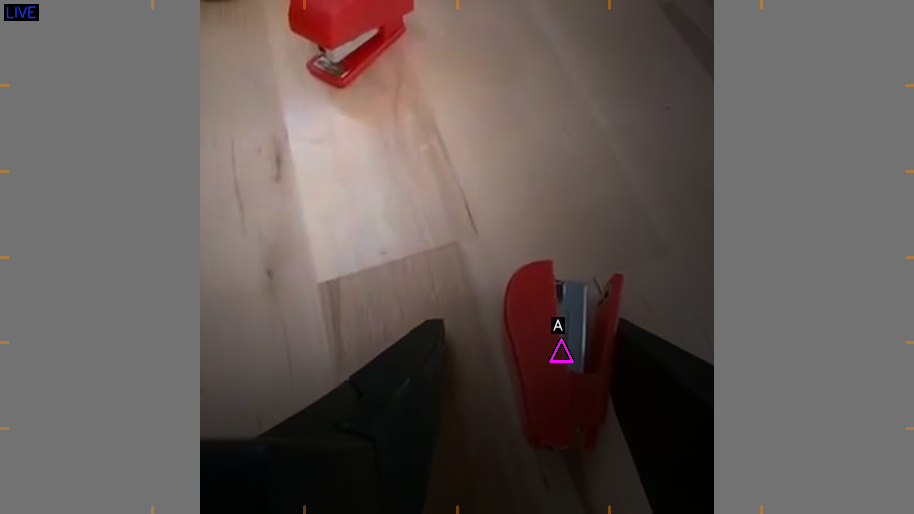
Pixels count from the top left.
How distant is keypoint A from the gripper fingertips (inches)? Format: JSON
{"value_in": 0.6}
